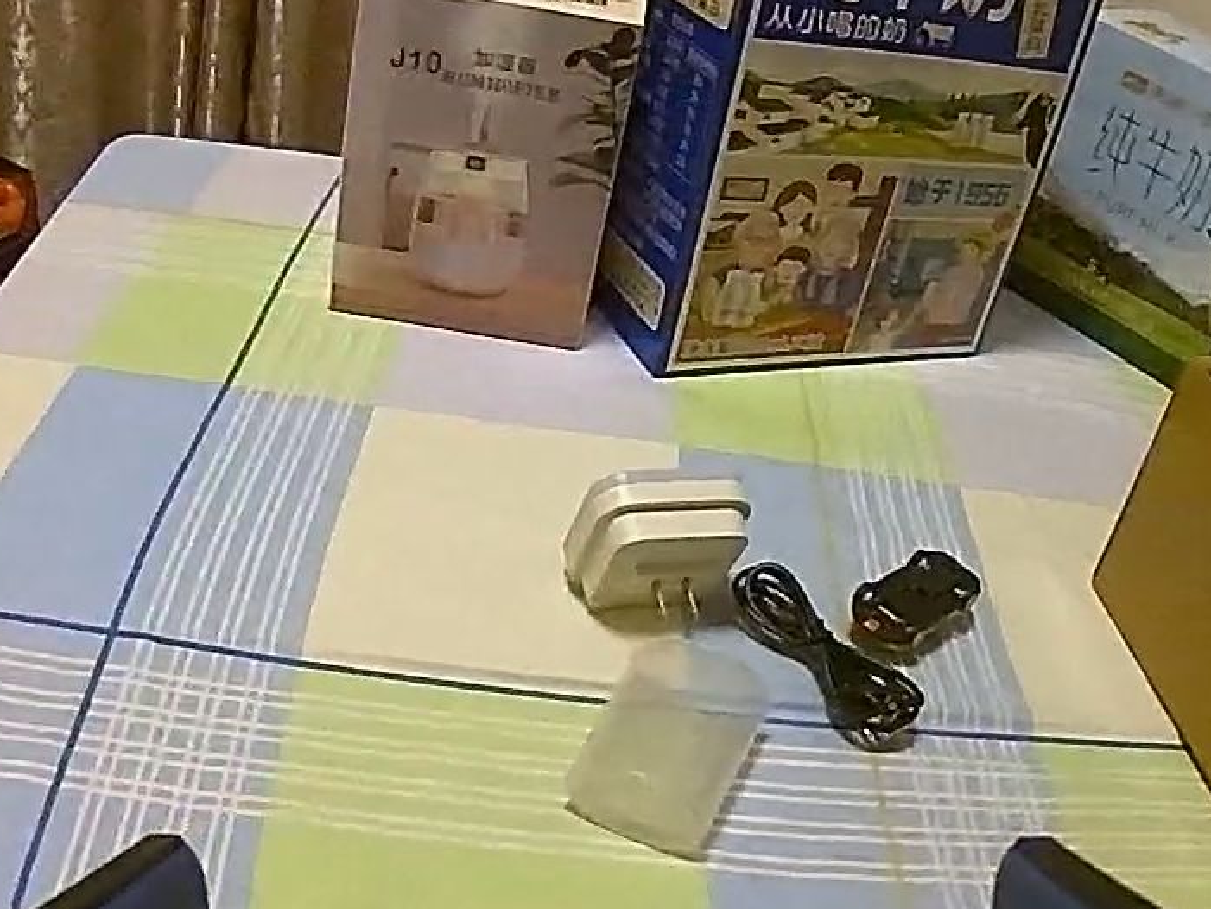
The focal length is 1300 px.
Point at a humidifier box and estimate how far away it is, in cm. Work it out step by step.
Position in the image: (498, 56)
Edge pixels: (347, 112), (613, 155)
Apparent span = √((613 - 347)² + (155 - 112)²) = 269 px
True span ≈ 12.8 cm
Distance = focal length · true span / apparent span = 1300 · 12.8 / 269 = 61.9 cm
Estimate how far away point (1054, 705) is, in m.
0.51
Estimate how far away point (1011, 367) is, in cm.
74.4
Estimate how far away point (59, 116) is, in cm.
156.7
